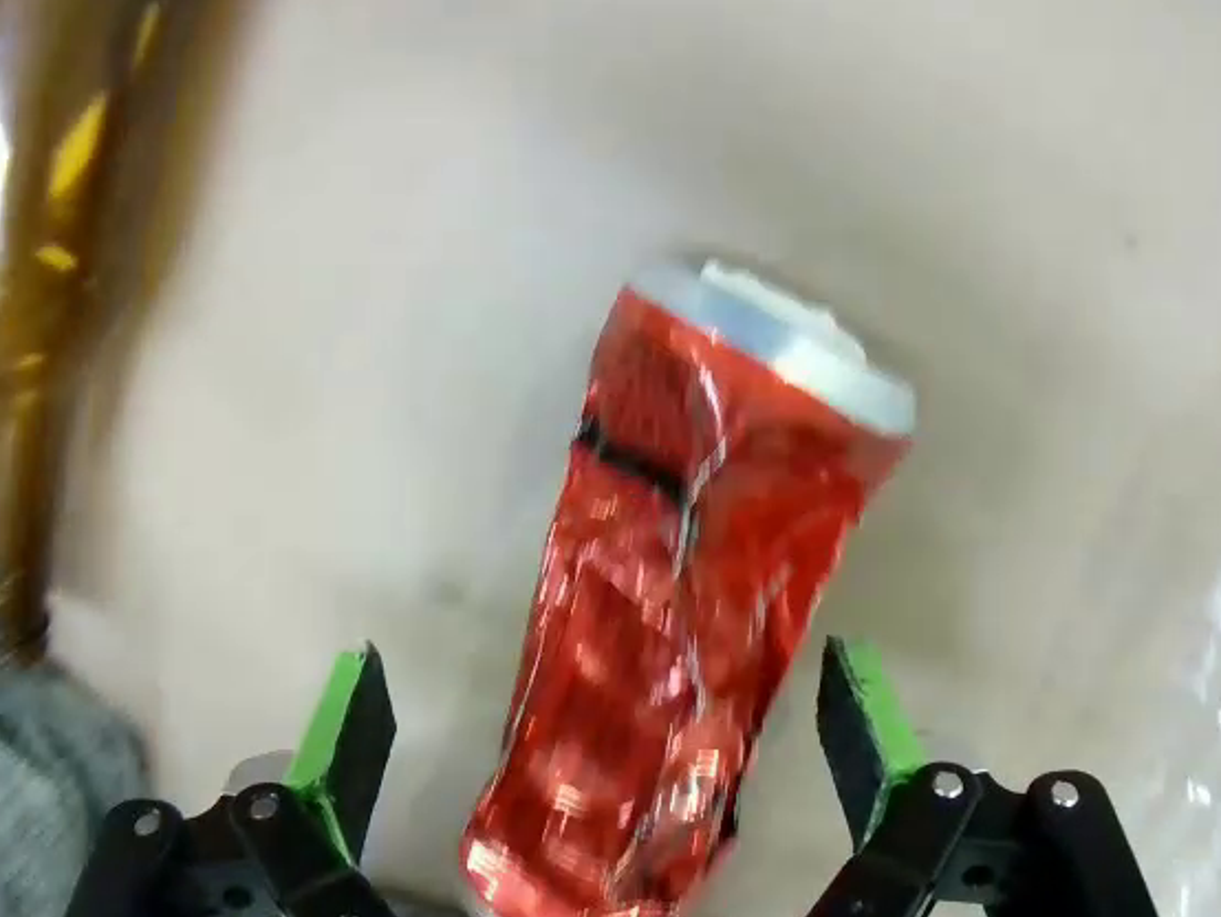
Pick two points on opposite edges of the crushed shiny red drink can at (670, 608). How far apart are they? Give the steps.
True size ~ 4.6 cm
Opposite edges: (540, 573), (799, 644)
Size in pixels = sqrt((799 - 540)**2 + (644 - 573)**2) = 269 px
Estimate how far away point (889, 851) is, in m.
0.083
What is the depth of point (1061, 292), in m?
0.138
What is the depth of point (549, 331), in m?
0.152
